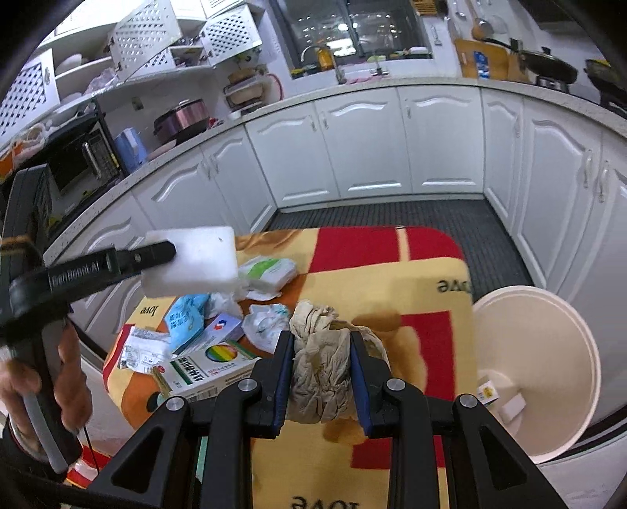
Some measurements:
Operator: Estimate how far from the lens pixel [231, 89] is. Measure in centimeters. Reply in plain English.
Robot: From the lens, pixel [231, 89] is about 131.6 centimeters away.
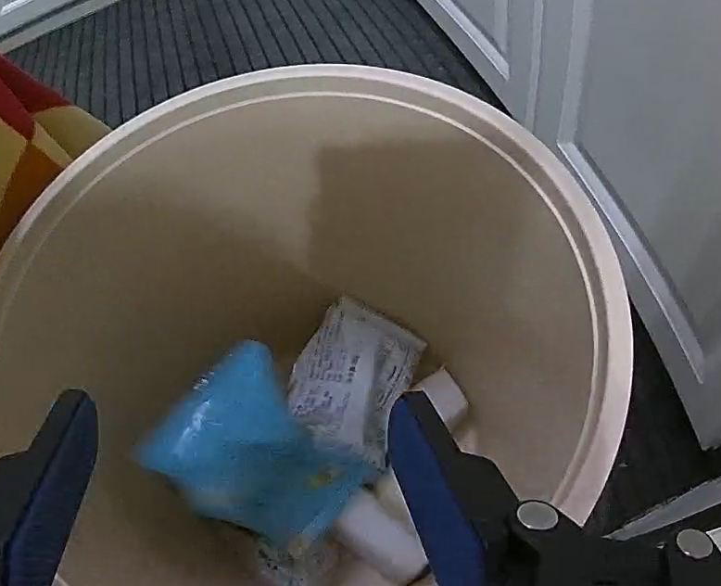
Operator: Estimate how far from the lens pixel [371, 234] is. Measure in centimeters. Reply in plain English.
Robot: From the lens, pixel [371, 234] is about 33.2 centimeters away.
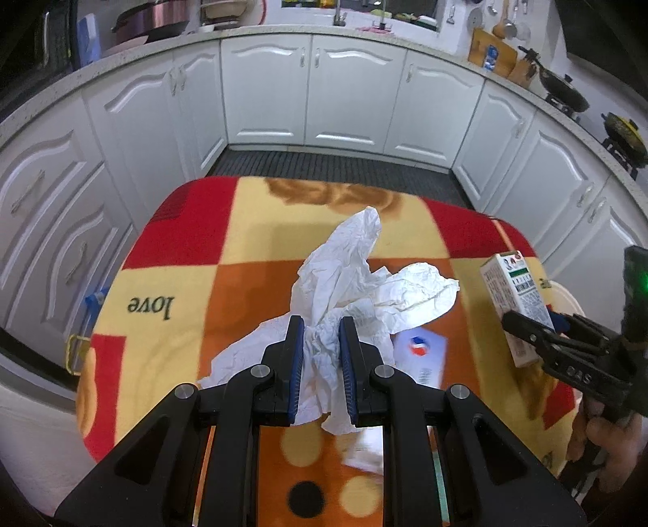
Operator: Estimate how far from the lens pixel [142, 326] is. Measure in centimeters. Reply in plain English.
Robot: From the lens, pixel [142, 326] is about 18.8 centimeters away.
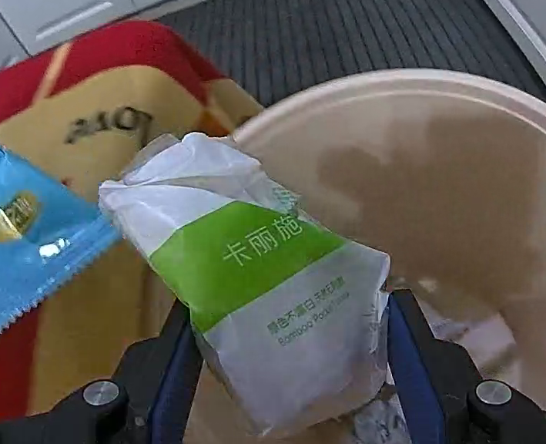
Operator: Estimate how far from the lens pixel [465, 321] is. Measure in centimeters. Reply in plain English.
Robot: From the lens, pixel [465, 321] is about 40.5 centimeters away.
